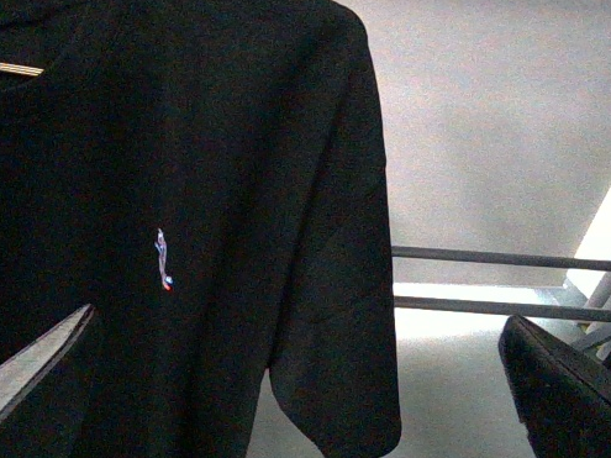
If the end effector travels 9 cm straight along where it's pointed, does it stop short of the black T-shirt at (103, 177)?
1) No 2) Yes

2)

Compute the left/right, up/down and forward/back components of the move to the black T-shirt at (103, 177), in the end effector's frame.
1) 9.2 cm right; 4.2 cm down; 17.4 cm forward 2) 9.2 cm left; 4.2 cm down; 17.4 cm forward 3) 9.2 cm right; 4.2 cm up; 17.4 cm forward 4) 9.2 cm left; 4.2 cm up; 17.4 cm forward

2)

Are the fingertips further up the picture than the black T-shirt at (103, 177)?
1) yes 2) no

2)

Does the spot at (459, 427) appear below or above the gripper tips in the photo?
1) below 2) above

1)

